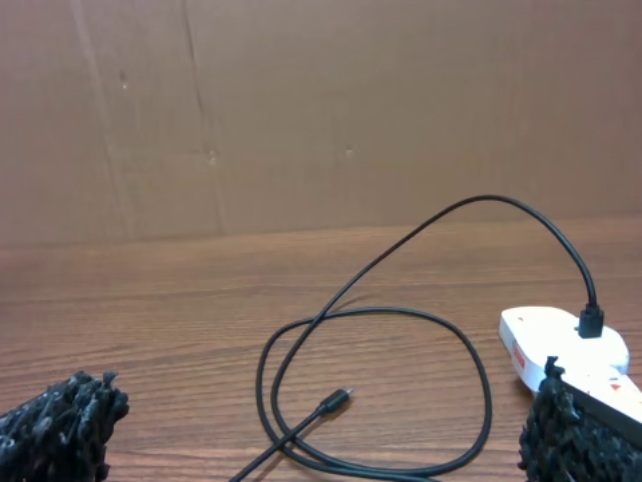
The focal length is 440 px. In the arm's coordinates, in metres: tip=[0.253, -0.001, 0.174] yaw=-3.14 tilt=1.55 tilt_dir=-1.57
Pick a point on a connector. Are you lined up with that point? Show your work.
Connector: at (590, 326)
Where the gripper would land if it went straight down: below the image
Gap right in the image ≈ 0.167 m
Gap up in the image ≈ 0.163 m
Image right, in the arm's axes = (cos(yaw), sin(yaw)) = (cos(-3.14), sin(-3.14)) = (-1.000, -0.002)
Image up, in the arm's axes = (-sin(yaw), cos(yaw)) = (0.002, -1.000)
Move = gap right * image right + gap up * image up = 0.167 * (-1.000, -0.002) + 0.163 * (0.002, -1.000) = (-0.167, -0.163) m
New position = tip + move = (0.253, -0.001) + (-0.167, -0.163) = (0.086, -0.164) m
Length of the move = sqrt((-0.167)^2 + (-0.163)^2) = 0.233 m
Lined up (within 0.02 m)? 0.233 >= 0.02, so no
